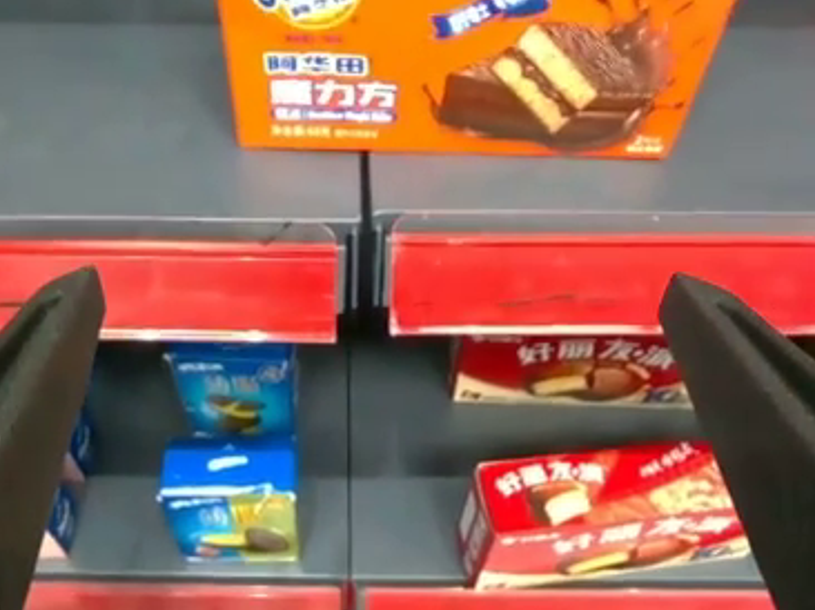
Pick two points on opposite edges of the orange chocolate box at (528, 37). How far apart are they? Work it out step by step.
Actual size ≈ 18.9 cm
Edge pixels: (223, 37), (722, 37)
Apparent size = 722 - 223 = 499 px
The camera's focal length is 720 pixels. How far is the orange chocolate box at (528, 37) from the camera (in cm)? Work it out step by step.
Depth = focal length * actual size / apparent size = 720 * 18.9 / 499 = 27.3 cm
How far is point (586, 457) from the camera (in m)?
0.556
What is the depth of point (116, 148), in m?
0.315
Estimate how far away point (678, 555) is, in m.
0.581
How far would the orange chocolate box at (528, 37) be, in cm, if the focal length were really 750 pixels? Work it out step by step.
Depth = focal length * actual size / apparent size = 750 * 18.9 / 499 = 28.4 cm
